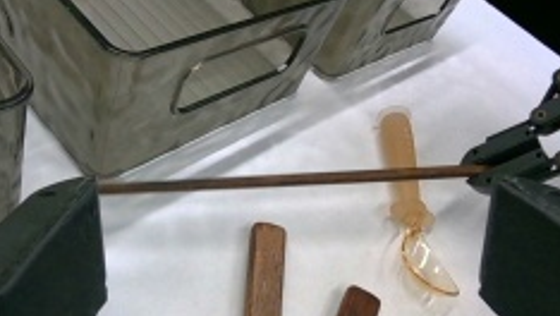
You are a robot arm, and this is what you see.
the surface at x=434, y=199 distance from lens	311 mm
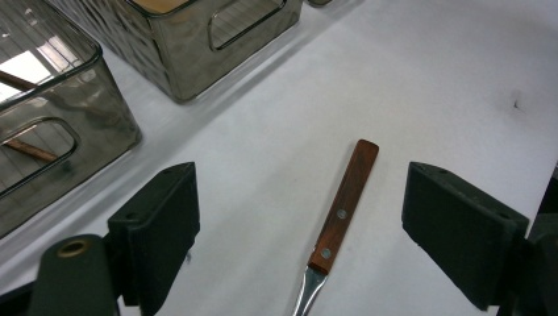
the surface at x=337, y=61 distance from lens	256 mm
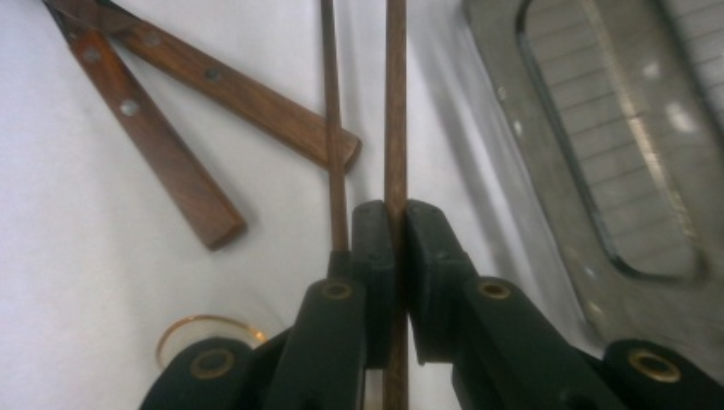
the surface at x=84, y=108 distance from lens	147 mm
